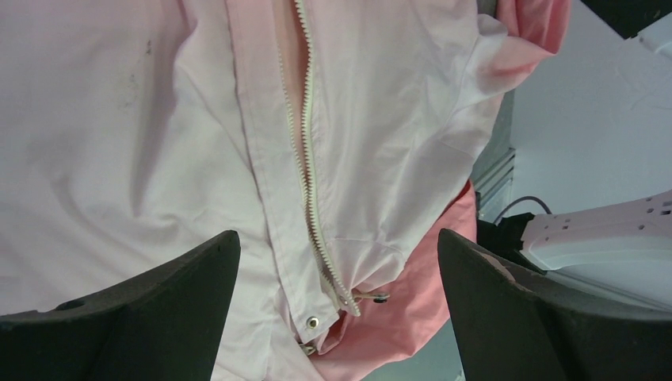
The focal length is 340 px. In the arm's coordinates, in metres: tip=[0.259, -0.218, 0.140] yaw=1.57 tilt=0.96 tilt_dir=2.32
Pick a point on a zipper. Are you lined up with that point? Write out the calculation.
Zipper: pixel (305, 159)
Spot straight below the gripper: (208, 185)
Offset right in the picture ≈ 0.089 m
Offset up in the picture ≈ 0.004 m
Picture right, in the arm's axes = (cos(yaw), sin(yaw)) = (cos(1.57), sin(1.57)) = (0.001, 1.000)
Picture up, in the arm's axes = (-sin(yaw), cos(yaw)) = (-1.000, 0.001)
Move = offset right · picture right + offset up · picture up = 0.089 · (0.001, 1.000) + 0.004 · (-1.000, 0.001) = (-0.004, 0.089) m
New position = tip + move = (0.259, -0.218) + (-0.004, 0.089) = (0.255, -0.129) m
Length of the move = √((-0.004)² + 0.089²) = 0.089 m
Lined up (within 0.02 m)? 0.089 ≥ 0.02, so no
